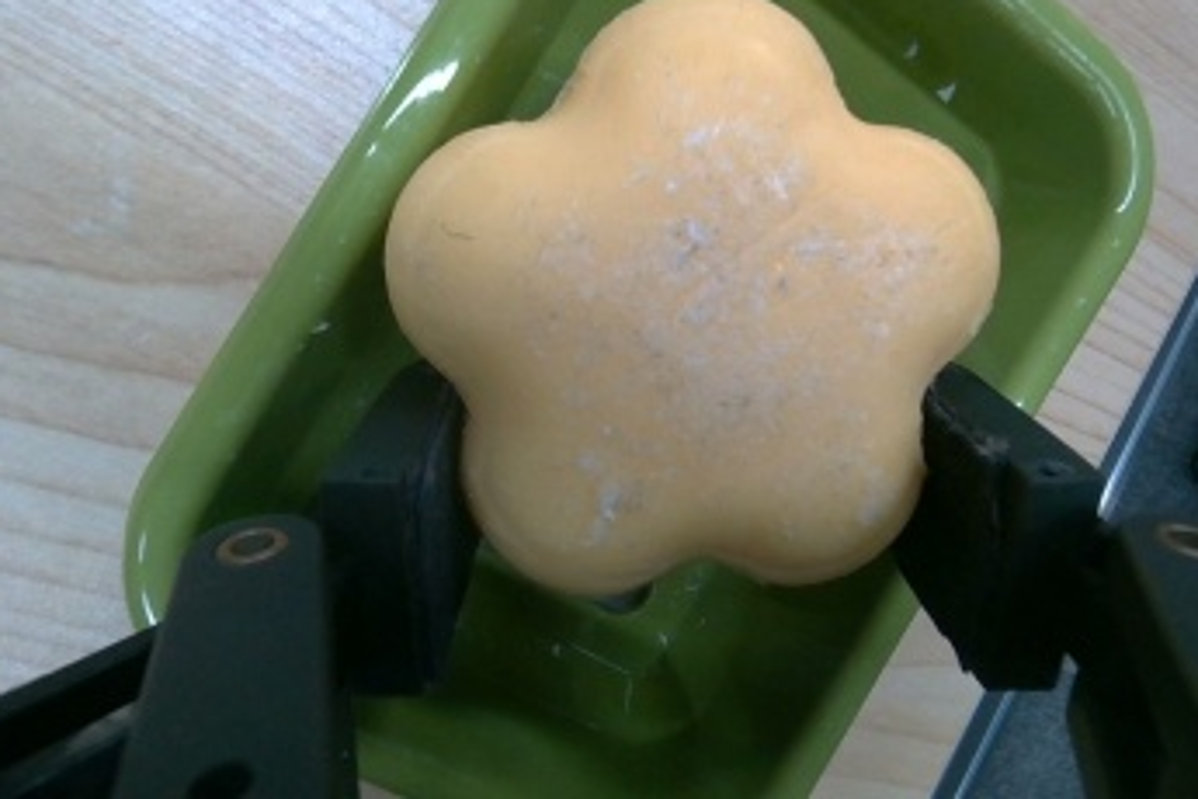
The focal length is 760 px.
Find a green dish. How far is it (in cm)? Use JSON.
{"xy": [682, 699], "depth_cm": 12.2}
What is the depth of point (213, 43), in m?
0.110
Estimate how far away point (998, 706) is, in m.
0.915
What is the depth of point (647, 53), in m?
0.067
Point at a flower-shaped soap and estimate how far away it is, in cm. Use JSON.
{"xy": [692, 255], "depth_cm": 6.9}
